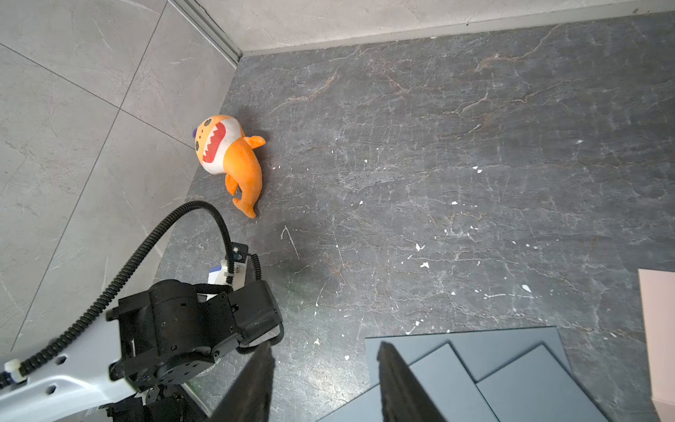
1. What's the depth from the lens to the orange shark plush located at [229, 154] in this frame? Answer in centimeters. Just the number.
49.2
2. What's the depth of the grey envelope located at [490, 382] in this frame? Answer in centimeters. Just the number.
29.3
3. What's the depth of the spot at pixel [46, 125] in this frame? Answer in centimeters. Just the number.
46.1
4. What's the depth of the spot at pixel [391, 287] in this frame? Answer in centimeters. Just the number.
36.6
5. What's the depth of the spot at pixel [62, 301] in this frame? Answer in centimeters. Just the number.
53.4
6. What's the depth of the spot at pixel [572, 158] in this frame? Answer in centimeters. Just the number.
31.2
